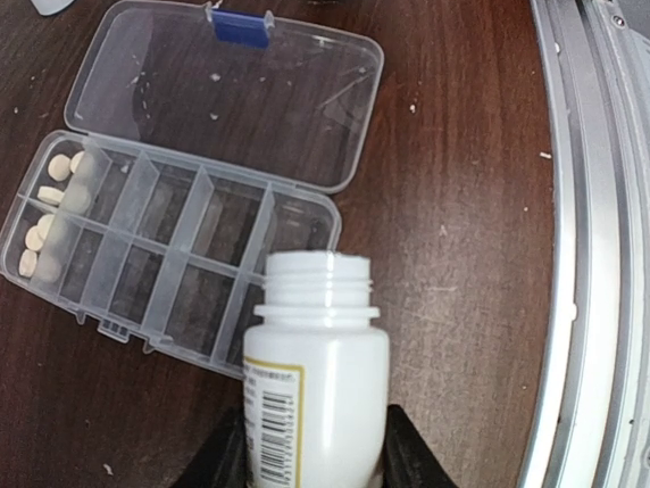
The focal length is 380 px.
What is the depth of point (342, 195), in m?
0.147
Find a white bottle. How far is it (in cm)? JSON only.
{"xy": [319, 357], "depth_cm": 7.0}
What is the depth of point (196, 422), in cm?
11.9
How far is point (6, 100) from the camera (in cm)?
16.1
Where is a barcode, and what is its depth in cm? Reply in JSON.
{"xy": [268, 438], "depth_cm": 6.8}
